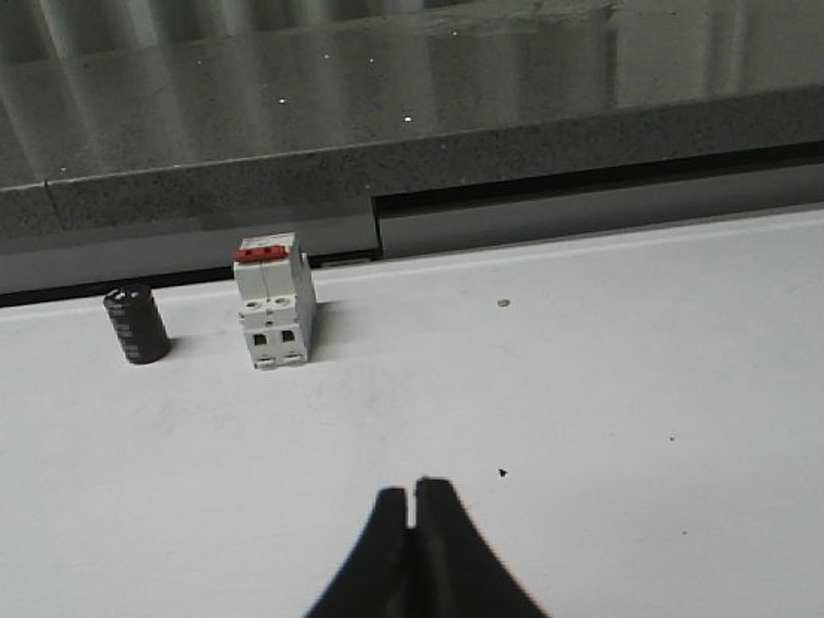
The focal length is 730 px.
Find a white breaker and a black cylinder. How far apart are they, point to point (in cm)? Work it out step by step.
White breaker: pixel (274, 304), depth: about 44.7 cm
Black cylinder: pixel (134, 325), depth: about 47.5 cm
Offset across the image: about 9.6 cm
Depth offset = 47.5 - 44.7 = 2.8 cm
Straight-line distance = sqrt(offset across the image^2 + depth offset^2) = sqrt(9.6^2 + 2.8^2) = 10.0 cm
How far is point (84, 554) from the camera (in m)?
0.349
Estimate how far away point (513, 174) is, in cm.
52.7
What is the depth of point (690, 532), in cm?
31.4
